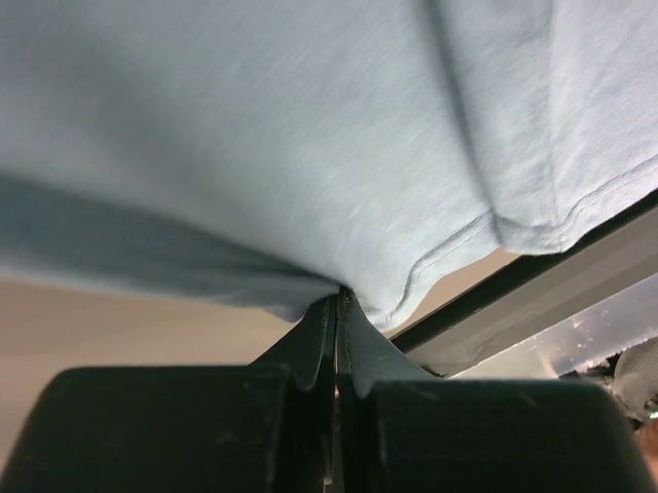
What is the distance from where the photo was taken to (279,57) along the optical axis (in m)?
0.089

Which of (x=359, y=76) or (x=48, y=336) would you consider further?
(x=48, y=336)

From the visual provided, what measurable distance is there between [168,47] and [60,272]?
0.069m

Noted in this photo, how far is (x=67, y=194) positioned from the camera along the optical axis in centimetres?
9.9

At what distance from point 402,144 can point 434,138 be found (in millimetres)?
10

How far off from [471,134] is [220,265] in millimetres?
90

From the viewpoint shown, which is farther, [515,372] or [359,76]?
[515,372]

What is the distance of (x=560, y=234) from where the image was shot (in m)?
0.158

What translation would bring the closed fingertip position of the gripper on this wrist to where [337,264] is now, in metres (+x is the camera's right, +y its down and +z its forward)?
(0.000, -0.013, 0.003)

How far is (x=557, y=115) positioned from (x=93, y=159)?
0.131 meters

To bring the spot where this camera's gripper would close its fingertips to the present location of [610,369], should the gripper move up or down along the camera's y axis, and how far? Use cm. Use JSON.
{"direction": "down", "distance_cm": 22.0}

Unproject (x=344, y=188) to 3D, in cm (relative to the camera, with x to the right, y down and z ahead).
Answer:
(0.3, -1.9, 12.7)

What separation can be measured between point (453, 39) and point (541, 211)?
83 mm

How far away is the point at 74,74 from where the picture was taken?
79mm

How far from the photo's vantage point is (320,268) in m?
0.150

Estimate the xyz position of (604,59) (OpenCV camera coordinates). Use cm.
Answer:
(7.4, -5.2, 10.9)

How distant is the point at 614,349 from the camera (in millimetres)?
591

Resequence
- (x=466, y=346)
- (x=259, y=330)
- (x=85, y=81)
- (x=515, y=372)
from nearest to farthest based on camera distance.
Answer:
1. (x=85, y=81)
2. (x=259, y=330)
3. (x=466, y=346)
4. (x=515, y=372)

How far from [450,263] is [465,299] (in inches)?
2.98

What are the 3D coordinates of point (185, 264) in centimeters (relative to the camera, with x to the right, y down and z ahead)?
(-4.7, 0.6, 12.7)

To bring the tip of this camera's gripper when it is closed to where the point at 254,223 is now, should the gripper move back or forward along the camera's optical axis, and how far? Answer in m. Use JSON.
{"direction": "back", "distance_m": 0.023}

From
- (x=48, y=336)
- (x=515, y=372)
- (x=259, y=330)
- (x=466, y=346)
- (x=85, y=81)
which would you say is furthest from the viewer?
(x=515, y=372)

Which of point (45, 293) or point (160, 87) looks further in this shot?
point (45, 293)

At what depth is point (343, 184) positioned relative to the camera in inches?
4.94

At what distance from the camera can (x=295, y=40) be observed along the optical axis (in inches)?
3.43

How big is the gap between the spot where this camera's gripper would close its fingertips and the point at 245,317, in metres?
0.039

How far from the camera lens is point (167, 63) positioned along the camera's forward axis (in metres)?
0.083
